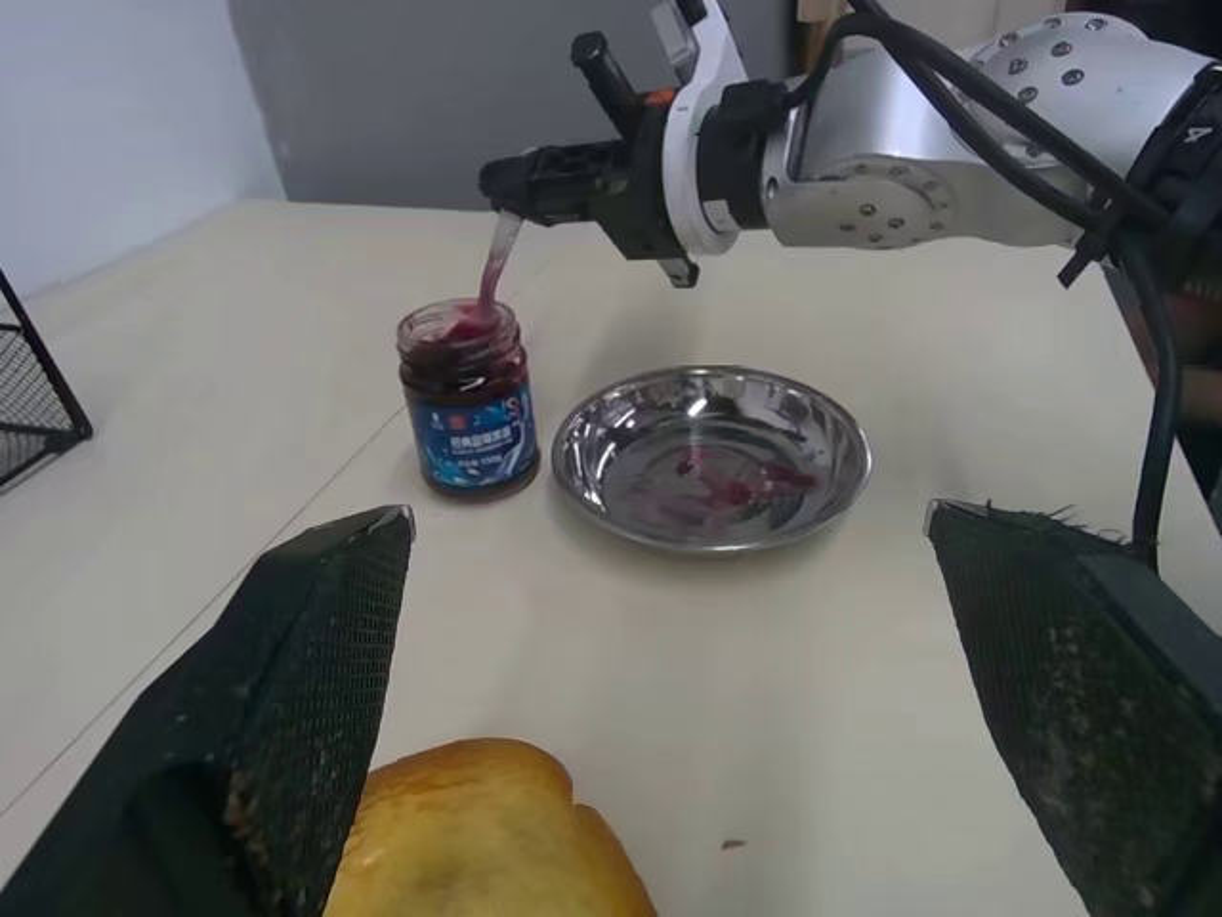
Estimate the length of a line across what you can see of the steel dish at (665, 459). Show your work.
True size ≈ 13.7 cm
Edge pixels: (552, 459), (871, 459)
Size in pixels = 871 - 552 = 319 px
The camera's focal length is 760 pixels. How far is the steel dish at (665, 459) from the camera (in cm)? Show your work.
Distance from the camera = focal length * true size / size in pixels = 760 * 13.7 / 319 = 32.6 cm
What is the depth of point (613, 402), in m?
0.370
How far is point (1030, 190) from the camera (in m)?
0.213
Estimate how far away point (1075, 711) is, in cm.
7.1
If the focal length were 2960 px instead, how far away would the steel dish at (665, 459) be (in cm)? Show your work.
Distance from the camera = focal length * true size / size in pixels = 2960 * 13.7 / 319 = 127.1 cm
